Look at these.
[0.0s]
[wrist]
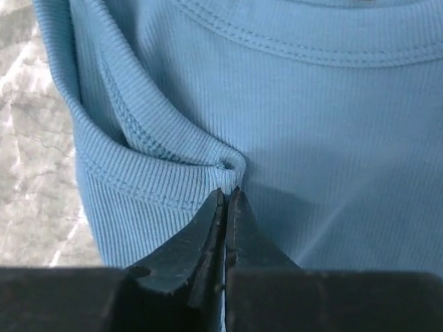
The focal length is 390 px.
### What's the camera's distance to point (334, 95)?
Point (334, 95) sits about 13.9 centimetres away.

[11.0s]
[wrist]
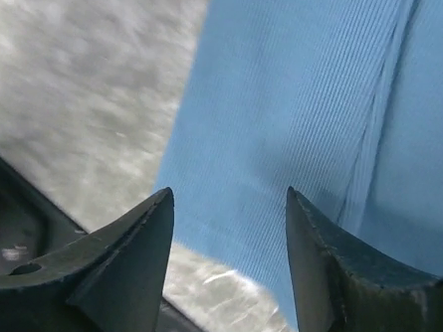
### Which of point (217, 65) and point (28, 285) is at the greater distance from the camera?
Point (217, 65) is deeper.

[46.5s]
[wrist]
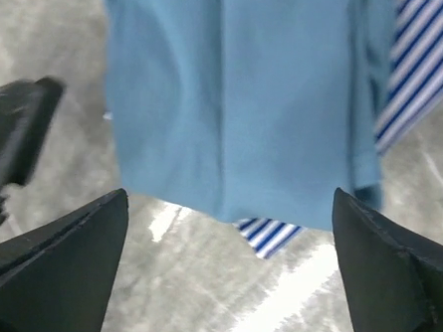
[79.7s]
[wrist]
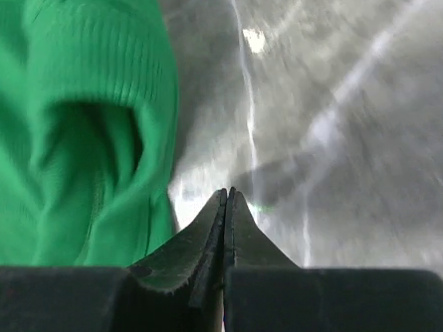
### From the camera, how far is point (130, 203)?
I'd say 16.2 centimetres.

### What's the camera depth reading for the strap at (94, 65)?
About 11.8 centimetres from the camera.

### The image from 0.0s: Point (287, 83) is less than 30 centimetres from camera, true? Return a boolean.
True

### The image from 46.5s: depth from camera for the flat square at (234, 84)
Somewhere near 24.3 centimetres.

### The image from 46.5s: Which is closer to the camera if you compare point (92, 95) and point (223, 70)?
Should be point (223, 70).

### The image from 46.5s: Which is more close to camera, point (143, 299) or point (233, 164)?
That's point (233, 164).

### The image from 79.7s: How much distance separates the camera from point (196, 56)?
Estimated at 14.3 centimetres.

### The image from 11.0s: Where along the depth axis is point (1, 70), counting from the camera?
Approximately 27.9 centimetres.

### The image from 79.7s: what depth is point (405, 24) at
About 11.9 centimetres from the camera.

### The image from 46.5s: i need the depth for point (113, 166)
Point (113, 166) sits about 33.6 centimetres away.

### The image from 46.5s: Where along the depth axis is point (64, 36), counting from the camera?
Somewhere near 33.0 centimetres.

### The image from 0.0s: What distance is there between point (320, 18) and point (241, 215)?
That's roughly 7.5 centimetres.

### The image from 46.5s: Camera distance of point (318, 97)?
23.2 centimetres.

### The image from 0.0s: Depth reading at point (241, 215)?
11.4 centimetres, roughly.

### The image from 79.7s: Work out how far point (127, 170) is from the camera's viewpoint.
Maybe 15.9 centimetres.

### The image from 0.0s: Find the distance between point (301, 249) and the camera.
I'd estimate 15.5 centimetres.

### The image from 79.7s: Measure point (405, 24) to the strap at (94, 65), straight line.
About 9.8 centimetres.

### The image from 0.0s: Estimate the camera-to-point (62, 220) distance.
It's roughly 18.4 centimetres from the lens.

